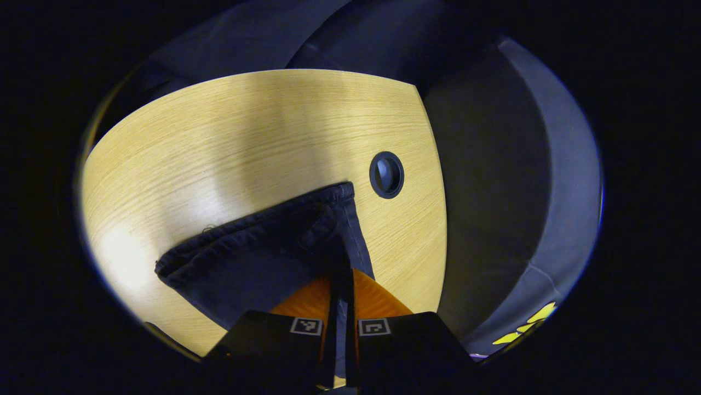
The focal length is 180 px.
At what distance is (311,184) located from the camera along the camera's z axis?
0.532ft

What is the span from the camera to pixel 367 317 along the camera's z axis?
0.239 feet

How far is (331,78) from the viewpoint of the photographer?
16.4cm

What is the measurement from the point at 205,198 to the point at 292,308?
0.377 ft

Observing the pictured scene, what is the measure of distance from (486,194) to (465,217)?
0.249ft

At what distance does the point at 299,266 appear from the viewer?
144 mm

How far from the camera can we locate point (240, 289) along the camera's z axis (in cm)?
11.3

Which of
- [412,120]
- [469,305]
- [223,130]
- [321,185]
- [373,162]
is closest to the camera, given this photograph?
[223,130]

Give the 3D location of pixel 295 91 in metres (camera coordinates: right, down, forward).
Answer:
(-0.056, -0.130, 0.143)

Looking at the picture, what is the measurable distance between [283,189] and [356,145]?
100 mm

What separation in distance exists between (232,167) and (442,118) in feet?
1.044

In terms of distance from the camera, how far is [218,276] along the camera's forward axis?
0.339 ft

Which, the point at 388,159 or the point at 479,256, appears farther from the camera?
the point at 479,256

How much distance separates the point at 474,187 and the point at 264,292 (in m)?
0.330

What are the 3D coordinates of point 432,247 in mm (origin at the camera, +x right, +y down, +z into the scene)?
(168, 105, 314)

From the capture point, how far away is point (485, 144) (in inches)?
7.38

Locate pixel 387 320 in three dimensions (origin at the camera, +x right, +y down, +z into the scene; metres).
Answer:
(0.018, 0.064, 0.064)

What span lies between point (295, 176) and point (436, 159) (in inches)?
10.52

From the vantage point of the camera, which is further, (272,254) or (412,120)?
(412,120)

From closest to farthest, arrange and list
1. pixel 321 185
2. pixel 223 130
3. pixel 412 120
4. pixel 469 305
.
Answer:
1. pixel 223 130
2. pixel 321 185
3. pixel 412 120
4. pixel 469 305

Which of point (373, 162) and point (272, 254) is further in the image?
point (373, 162)

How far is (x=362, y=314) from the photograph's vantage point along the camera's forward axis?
0.253 feet

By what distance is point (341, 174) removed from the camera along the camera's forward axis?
181 millimetres
